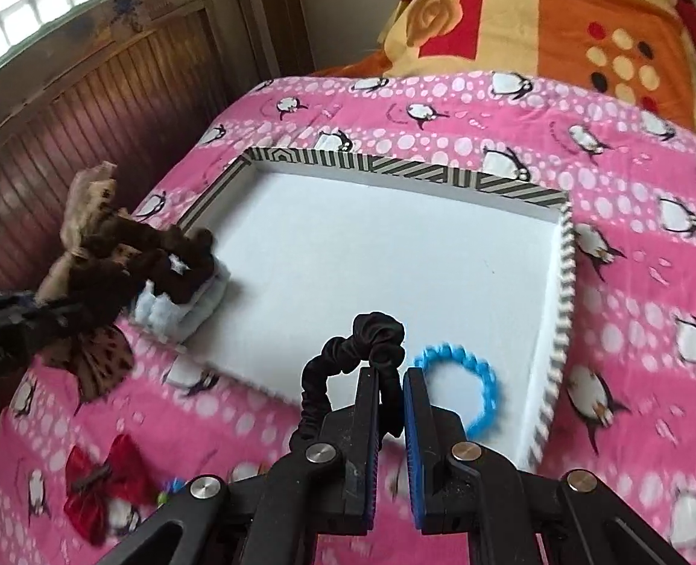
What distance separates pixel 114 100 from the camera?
43.7 centimetres

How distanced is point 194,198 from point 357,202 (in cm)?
19.4

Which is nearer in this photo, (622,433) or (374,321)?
(374,321)

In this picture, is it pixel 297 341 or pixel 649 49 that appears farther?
pixel 649 49

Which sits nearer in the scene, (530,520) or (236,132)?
(530,520)

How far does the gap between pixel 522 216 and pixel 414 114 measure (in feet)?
0.618

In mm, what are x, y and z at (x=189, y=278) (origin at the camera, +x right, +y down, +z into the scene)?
(-84, -2, 184)

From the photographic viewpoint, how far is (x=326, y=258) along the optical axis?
1.005 ft

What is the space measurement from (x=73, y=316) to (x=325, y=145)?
336 millimetres

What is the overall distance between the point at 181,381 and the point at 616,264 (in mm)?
363

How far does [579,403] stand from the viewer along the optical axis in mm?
198

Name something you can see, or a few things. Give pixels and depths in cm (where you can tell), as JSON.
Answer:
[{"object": "pink penguin quilt", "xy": [651, 195], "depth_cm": 27.1}, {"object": "blue bracelet", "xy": [464, 388]}, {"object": "bed", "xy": [681, 243], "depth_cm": 24.0}, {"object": "black scrunchie", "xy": [361, 340], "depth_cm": 13.3}]

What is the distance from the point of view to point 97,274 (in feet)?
0.496

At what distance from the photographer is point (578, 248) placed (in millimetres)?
269

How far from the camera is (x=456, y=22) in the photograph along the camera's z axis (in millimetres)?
412

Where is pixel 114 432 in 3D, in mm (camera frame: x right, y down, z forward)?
(-190, 118, 239)

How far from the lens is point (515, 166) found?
0.327 metres

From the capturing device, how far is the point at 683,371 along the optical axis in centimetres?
18.5
